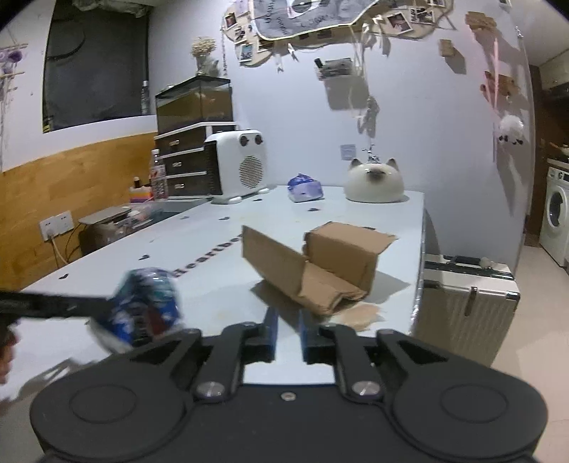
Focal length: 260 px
Operator: Does the camera see pixel column 325, row 194 at a greater distance than pixel column 362, row 266?
A. Yes
B. No
Robot: A
Operator: does the camera sit more than 1 m from pixel column 378, row 194
A. No
B. Yes
Robot: A
Operator: Between pixel column 362, row 266 and pixel column 378, row 194, how far is it?
A. 0.893 m
B. 0.433 m
C. 0.210 m
D. 1.843 m
Robot: B
Operator: Say which is nearer to the lens: pixel column 456, row 58 or pixel column 94, row 362.
A. pixel column 456, row 58
B. pixel column 94, row 362
Robot: B
Operator: How far into the scene is pixel column 276, row 27, counting from the camera?
A. 1.155 m
B. 1.764 m
C. 0.756 m
Robot: C
Operator: Camera distance of pixel column 251, row 326?
A. 0.097 m
B. 0.189 m
C. 0.050 m
D. 0.367 m
Robot: A
Operator: how far is pixel column 276, row 27 from pixel column 94, row 362 in real life
A. 0.561 m
B. 1.128 m
Robot: B
